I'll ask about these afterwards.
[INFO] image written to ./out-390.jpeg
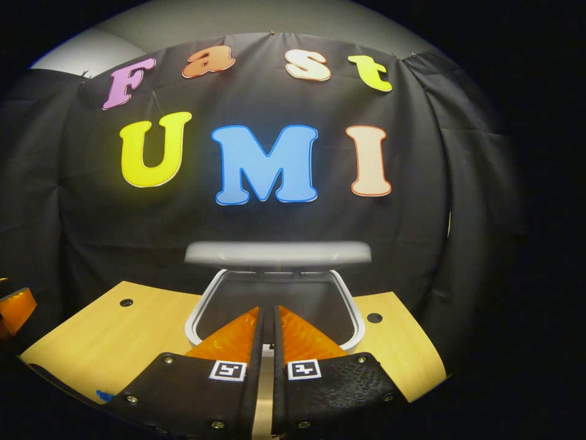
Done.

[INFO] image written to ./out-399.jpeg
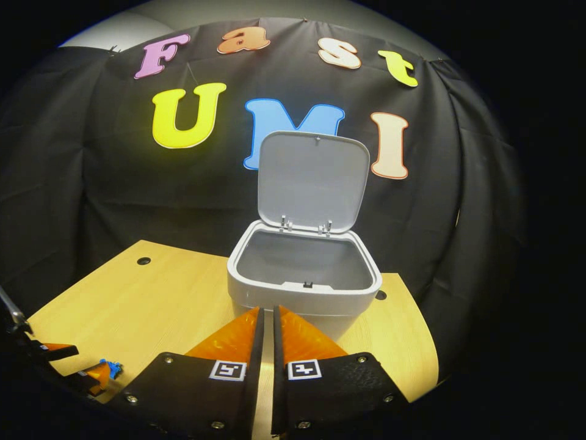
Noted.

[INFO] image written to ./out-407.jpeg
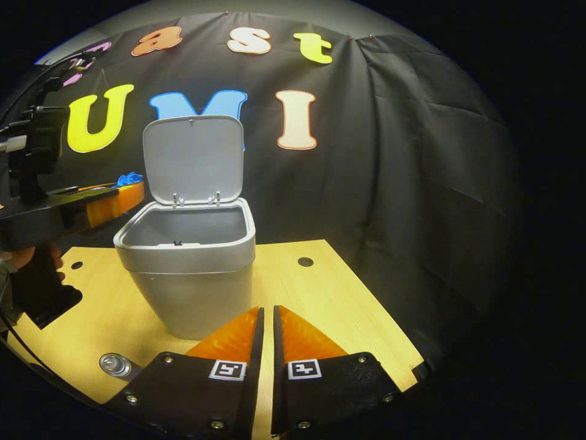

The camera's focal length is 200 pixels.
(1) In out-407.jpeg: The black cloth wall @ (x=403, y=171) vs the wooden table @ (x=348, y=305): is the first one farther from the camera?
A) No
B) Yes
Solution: B) Yes
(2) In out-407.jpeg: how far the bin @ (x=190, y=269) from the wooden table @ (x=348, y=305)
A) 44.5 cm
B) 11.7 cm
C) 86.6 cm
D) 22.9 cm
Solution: A) 44.5 cm
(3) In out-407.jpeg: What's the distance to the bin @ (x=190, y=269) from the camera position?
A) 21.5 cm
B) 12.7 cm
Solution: A) 21.5 cm
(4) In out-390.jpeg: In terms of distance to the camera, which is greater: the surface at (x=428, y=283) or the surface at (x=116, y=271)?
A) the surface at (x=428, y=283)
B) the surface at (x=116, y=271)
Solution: A) the surface at (x=428, y=283)
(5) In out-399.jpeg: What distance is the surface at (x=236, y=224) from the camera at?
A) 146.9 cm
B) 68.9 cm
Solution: B) 68.9 cm
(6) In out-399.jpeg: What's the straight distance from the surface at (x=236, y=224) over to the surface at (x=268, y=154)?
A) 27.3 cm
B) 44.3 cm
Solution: B) 44.3 cm
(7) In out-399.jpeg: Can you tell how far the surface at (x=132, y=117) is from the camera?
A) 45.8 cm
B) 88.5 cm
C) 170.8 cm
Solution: A) 45.8 cm
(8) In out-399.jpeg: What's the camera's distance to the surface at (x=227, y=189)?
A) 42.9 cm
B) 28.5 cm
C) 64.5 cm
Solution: C) 64.5 cm
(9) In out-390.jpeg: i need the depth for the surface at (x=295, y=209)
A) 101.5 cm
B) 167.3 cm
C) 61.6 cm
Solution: C) 61.6 cm
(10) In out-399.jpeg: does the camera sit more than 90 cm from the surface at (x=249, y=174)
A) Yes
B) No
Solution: B) No
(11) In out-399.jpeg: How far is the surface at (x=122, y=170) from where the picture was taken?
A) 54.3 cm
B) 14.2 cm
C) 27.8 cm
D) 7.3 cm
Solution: A) 54.3 cm
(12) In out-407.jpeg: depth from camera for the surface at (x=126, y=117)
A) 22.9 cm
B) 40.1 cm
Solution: B) 40.1 cm
